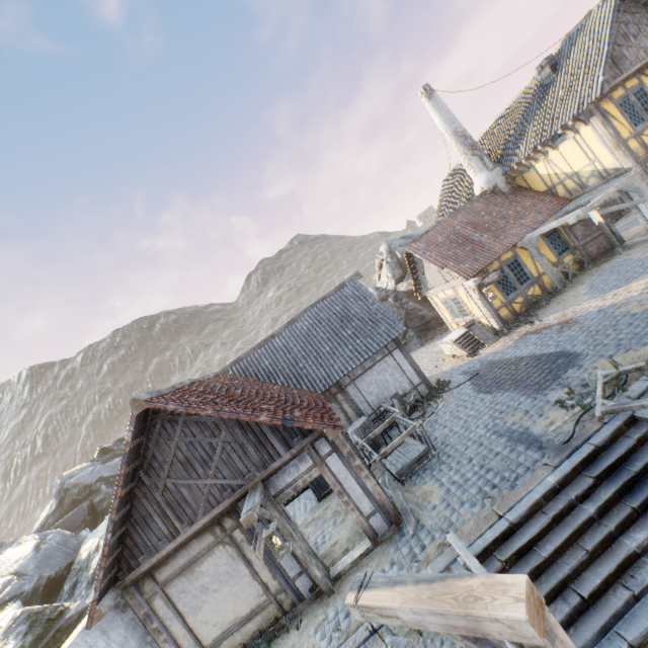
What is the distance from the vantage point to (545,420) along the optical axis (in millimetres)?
7828

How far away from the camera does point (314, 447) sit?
773 centimetres

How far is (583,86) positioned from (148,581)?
68.0 feet

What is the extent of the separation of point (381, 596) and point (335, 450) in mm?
5294

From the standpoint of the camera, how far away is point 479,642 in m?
2.26

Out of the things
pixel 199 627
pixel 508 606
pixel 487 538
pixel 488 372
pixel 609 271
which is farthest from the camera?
pixel 609 271

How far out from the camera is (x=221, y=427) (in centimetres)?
732

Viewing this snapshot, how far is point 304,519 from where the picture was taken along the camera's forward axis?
11070 millimetres

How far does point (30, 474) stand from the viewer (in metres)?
74.2

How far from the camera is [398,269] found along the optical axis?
2373 centimetres

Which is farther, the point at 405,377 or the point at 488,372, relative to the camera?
the point at 405,377

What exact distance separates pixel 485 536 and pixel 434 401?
6.59m

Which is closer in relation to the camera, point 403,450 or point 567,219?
point 403,450

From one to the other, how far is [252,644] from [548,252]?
17694 mm

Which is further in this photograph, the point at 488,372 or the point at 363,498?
the point at 488,372

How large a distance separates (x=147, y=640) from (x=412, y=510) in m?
6.62

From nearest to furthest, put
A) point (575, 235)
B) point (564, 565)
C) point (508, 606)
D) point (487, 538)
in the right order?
1. point (508, 606)
2. point (564, 565)
3. point (487, 538)
4. point (575, 235)

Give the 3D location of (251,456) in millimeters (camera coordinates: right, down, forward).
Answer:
(-1641, 2995, 7344)

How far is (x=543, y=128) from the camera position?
1410 centimetres

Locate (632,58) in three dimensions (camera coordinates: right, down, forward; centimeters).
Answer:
(1174, -1012, 1234)

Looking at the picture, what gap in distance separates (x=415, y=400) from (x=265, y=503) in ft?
26.7

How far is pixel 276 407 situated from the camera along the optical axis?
314 inches

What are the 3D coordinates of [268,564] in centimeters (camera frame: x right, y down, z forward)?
(-126, 551, 742)
